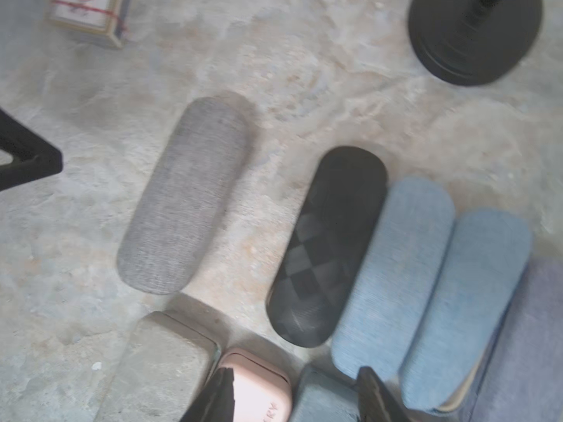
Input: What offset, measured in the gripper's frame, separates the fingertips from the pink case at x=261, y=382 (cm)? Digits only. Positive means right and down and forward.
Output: (-2.6, 10.6, 7.1)
